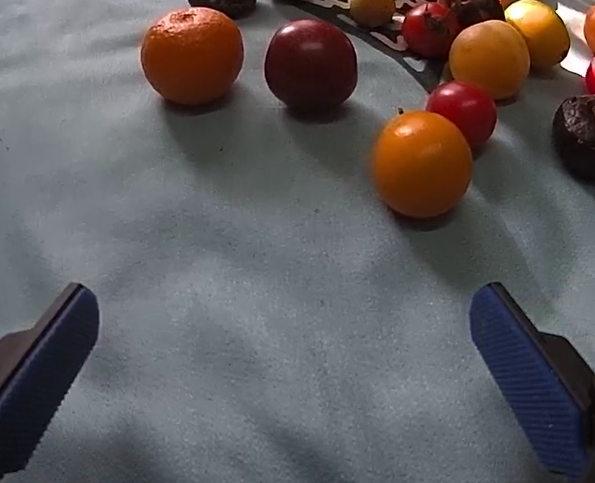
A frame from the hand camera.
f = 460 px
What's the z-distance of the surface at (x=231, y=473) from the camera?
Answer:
113 mm.
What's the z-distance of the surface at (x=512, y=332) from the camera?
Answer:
93 mm.
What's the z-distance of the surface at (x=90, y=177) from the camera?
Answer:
170 mm.
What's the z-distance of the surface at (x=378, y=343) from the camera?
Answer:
138 mm.
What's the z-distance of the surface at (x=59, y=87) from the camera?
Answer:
200 mm.
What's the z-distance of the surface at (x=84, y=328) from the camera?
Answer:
105 mm.
